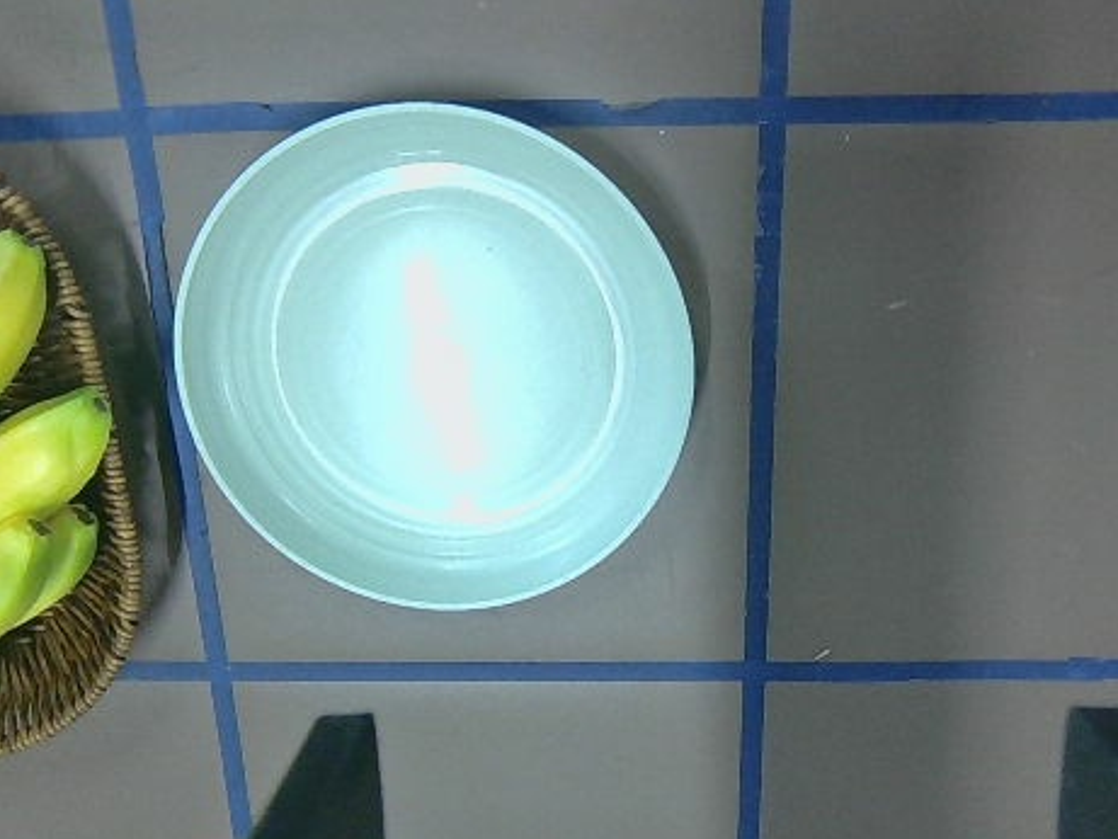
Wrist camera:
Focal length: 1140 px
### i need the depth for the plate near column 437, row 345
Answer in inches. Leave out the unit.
17.5

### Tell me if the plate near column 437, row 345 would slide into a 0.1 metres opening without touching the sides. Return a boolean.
False

